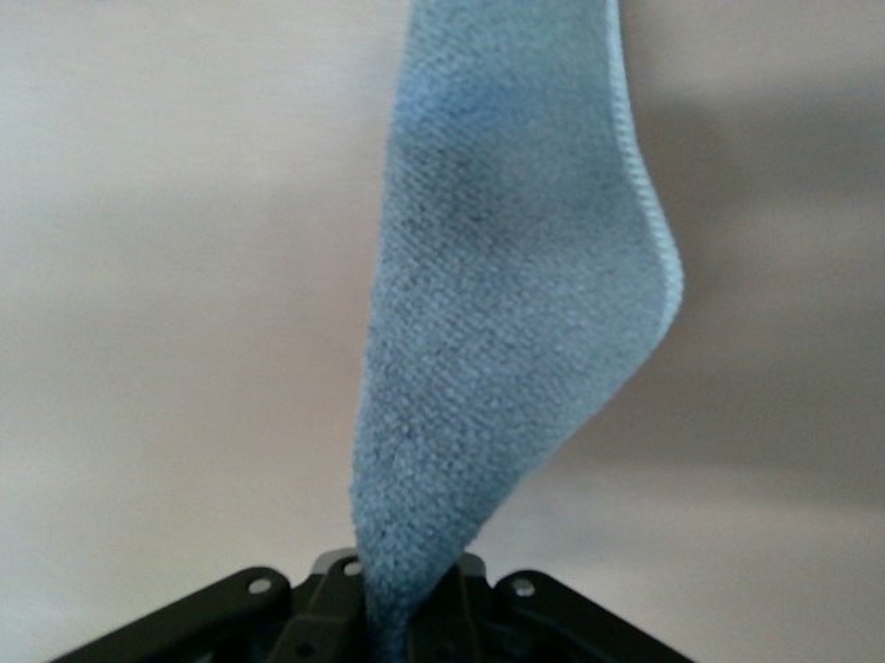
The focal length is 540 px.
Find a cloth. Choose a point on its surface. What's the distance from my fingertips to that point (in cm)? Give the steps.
Where the fingertips would meet: at (410, 528), depth ~ 16.4 cm
Cloth: at (527, 290), depth ~ 15.1 cm
Ahead = object depth - fingertip depth = 15.1 - 16.4 = -1.3 cm
Right of the fingertips ~ 3.4 cm
Down from the fingertips ~ -7.2 cm
Straight-line distance = sqrt(ahead**2 + right**2 + down**2) = sqrt((-1.3)**2 + 3.4**2 + (-7.2)**2) = 8.1 cm
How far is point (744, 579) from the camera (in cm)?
22.0
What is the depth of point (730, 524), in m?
0.210
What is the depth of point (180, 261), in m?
0.221
